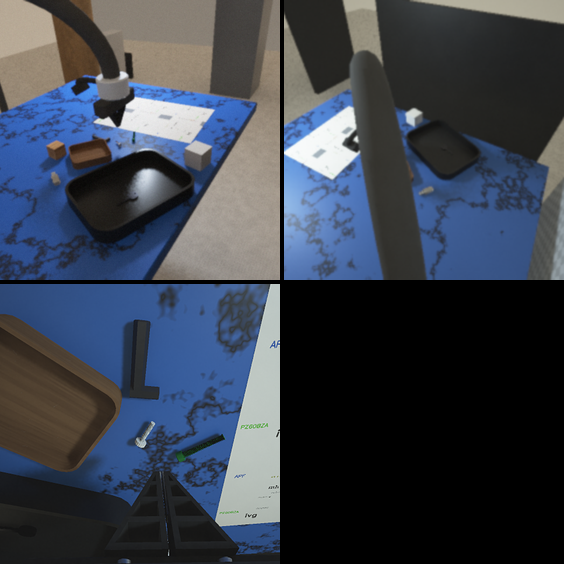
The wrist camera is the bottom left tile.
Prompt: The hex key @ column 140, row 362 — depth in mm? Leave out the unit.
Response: 114

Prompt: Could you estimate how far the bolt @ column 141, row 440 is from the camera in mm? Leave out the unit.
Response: 150

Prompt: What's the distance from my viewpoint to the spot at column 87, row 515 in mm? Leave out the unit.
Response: 172

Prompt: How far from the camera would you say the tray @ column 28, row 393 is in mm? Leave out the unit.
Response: 132

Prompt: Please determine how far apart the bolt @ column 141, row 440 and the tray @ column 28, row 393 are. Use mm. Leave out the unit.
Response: 89

